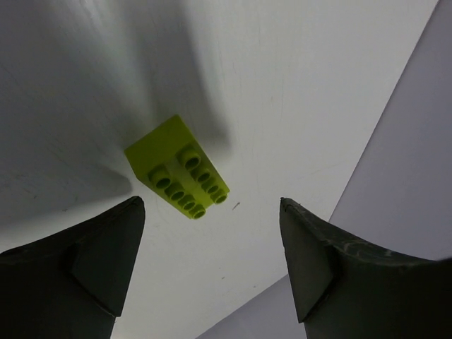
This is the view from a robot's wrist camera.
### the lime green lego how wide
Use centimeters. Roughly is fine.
3

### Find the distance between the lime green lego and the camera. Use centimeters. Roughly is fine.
13

